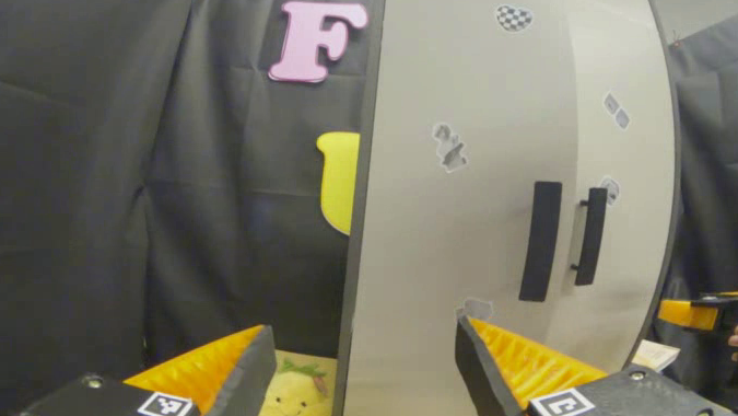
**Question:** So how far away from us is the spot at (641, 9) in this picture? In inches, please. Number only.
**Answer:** 16.0

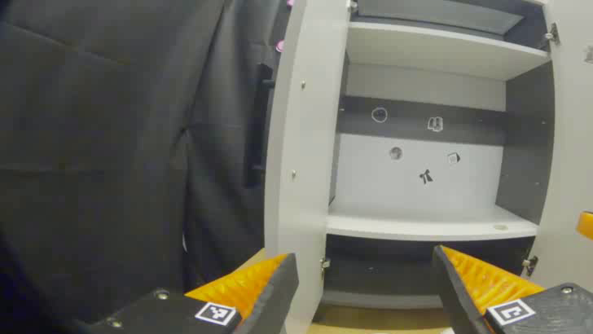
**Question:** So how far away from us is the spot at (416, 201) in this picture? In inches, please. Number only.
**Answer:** 26.7

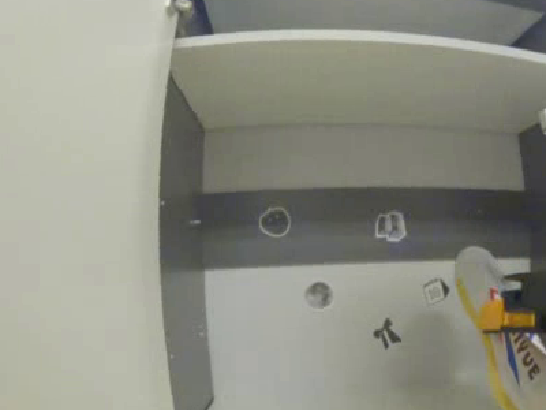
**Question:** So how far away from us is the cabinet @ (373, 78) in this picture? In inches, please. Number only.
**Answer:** 19.5

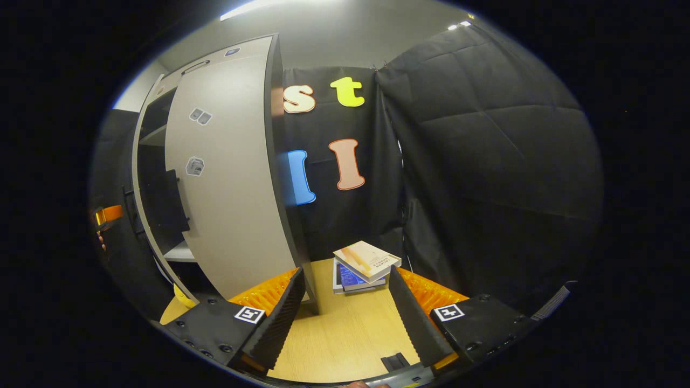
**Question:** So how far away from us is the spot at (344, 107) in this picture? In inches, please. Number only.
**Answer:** 34.4

